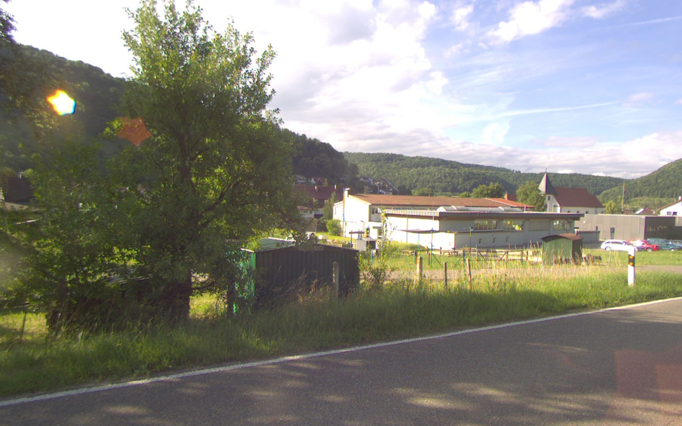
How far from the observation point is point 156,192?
570 centimetres

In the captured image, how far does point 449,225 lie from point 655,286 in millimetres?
50180

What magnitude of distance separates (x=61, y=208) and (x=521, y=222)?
69480mm

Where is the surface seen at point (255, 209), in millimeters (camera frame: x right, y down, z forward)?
(-1251, -53, 6050)

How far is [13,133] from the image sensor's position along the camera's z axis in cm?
553

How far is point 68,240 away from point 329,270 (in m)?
4.79

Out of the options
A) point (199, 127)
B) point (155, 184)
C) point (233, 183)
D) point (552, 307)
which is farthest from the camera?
point (552, 307)

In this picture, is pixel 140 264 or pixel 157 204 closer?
pixel 157 204

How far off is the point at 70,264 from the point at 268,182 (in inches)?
126

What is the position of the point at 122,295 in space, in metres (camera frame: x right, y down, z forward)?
(-3.25, 1.18, 6.06)

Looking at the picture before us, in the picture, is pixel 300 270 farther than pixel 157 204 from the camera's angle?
Yes

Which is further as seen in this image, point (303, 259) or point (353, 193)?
point (353, 193)

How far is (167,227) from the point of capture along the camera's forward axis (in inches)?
228

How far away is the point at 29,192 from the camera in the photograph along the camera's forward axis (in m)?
5.48

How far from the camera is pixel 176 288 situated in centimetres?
686

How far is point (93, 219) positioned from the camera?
5.47m

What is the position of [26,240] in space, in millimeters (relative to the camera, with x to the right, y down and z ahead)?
(-4550, 381, 5843)

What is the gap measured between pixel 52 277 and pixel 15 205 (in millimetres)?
1623

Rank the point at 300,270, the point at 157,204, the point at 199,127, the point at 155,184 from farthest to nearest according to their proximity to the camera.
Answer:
the point at 300,270 → the point at 155,184 → the point at 199,127 → the point at 157,204

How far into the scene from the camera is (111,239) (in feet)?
17.8

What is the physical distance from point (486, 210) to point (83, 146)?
61.0 metres

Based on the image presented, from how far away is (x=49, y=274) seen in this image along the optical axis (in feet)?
19.4

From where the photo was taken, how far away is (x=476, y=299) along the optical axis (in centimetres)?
720
